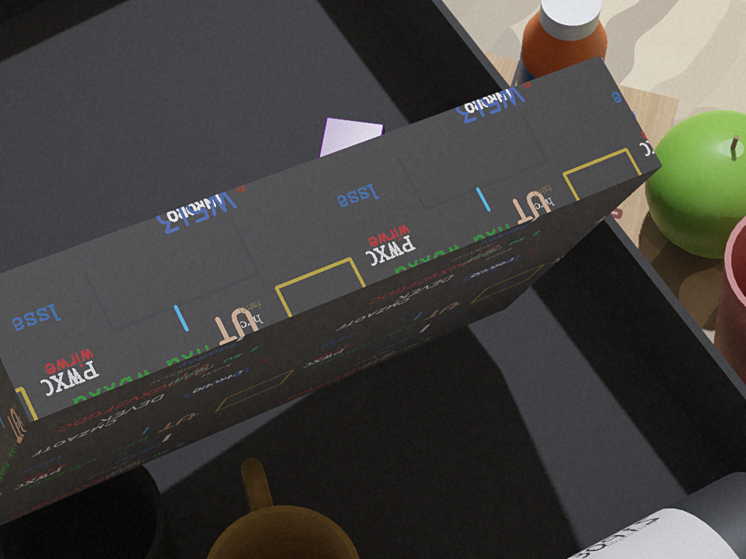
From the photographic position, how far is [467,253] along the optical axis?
70.5cm

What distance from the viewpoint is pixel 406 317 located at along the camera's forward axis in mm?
773

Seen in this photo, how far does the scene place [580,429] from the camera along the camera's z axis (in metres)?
0.888

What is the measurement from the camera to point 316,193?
67.8 centimetres

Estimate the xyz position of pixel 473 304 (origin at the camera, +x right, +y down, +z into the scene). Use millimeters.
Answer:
(47, 12, 827)

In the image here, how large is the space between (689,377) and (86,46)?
1.264ft

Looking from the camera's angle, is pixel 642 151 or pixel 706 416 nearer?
pixel 642 151

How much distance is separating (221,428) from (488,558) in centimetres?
14.9

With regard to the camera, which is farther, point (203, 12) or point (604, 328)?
point (203, 12)

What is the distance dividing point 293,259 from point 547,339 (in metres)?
0.277

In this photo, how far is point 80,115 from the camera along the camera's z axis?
97.6 cm

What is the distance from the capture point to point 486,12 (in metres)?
1.011

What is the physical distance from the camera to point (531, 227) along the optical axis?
2.356ft

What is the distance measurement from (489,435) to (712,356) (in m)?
0.124

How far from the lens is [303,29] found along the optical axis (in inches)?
39.47

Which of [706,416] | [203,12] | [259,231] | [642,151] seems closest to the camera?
[259,231]

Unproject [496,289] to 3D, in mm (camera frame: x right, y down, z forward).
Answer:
(57, 4, 818)

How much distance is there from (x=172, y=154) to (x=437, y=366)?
0.190 meters

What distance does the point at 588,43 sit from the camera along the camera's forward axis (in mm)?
890

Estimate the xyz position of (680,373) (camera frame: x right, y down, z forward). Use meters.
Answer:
(0.151, 0.046, 0.872)

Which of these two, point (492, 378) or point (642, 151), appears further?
point (492, 378)

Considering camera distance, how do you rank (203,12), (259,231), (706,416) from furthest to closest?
(203,12), (706,416), (259,231)

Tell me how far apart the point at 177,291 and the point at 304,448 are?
25.4cm
